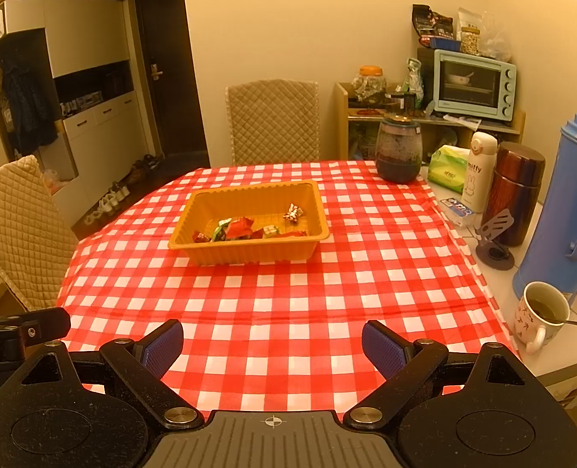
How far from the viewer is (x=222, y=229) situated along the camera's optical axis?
615mm

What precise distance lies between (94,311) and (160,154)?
3.33 m

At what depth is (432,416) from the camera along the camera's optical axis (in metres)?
0.05

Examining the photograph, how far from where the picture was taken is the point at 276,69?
1491mm

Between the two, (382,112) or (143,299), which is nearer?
(143,299)

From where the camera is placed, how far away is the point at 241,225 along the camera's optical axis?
0.59 metres

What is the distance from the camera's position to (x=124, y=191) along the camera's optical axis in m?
2.63

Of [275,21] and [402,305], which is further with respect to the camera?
[275,21]

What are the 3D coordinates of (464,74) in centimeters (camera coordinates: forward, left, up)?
(116.9, -82.3, 75.0)

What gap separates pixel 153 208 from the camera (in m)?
0.77

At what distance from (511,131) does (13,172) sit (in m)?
2.11

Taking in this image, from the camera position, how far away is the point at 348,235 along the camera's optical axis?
61.6cm

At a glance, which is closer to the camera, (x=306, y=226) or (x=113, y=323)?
(x=113, y=323)

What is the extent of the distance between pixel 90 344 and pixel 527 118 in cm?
176.3

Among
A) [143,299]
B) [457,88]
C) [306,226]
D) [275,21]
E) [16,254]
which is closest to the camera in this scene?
[143,299]

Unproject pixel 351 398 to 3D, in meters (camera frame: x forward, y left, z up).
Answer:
(0.336, -0.077, -0.195)

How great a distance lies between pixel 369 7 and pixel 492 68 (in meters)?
0.68

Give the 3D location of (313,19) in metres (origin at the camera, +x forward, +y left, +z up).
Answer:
(1.337, -0.141, 1.096)

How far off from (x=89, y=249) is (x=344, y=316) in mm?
591

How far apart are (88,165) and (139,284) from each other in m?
2.35

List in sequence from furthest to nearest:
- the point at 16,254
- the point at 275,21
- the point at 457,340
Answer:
1. the point at 275,21
2. the point at 16,254
3. the point at 457,340

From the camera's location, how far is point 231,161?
1791 millimetres

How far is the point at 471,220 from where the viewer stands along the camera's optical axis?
0.61 meters
